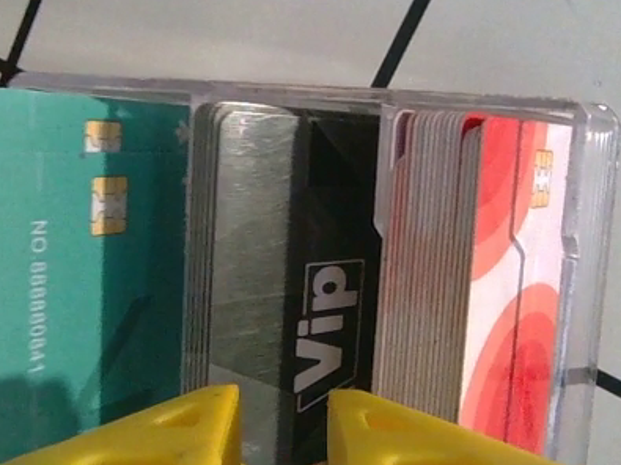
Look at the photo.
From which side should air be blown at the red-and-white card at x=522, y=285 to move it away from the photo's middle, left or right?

Left

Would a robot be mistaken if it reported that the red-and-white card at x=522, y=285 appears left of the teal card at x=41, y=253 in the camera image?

Yes

